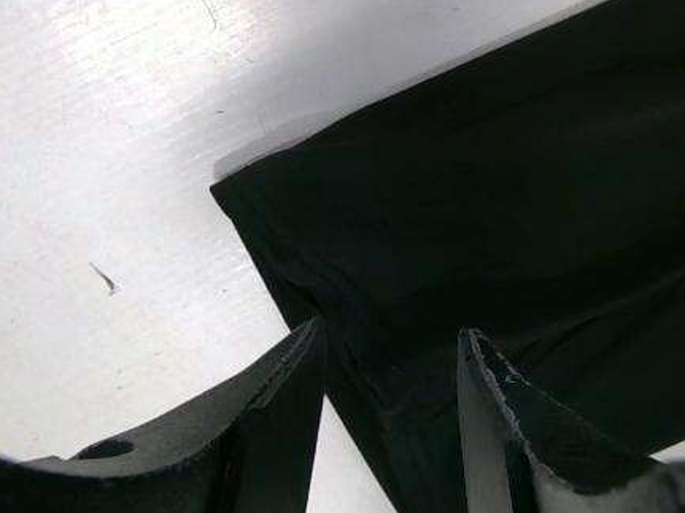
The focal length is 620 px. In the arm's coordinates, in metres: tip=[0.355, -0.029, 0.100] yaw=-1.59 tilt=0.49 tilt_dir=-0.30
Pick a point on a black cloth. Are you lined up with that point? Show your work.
Black cloth: pixel (663, 194)
Spot straight below the gripper: (367, 218)
Offset right in the image ≈ 0.116 m
Offset up in the image ≈ 0.005 m
Image right, in the arm's axes = (cos(yaw), sin(yaw)) = (cos(-1.59), sin(-1.59)) = (-0.019, -1.000)
Image up, in the arm's axes = (-sin(yaw), cos(yaw)) = (1.000, -0.019)
Move = offset right × image right + offset up × image up = 0.116 × (-0.019, -1.000) + 0.005 × (1.000, -0.019) = (0.003, -0.116) m
Target = tip + move = (0.355, -0.029) + (0.003, -0.116) = (0.358, -0.145) m
Distance to move = √(0.003² + (-0.116)²) = 0.116 m
Lined up (within 0.02 m)? 0.116 ≥ 0.02, so no
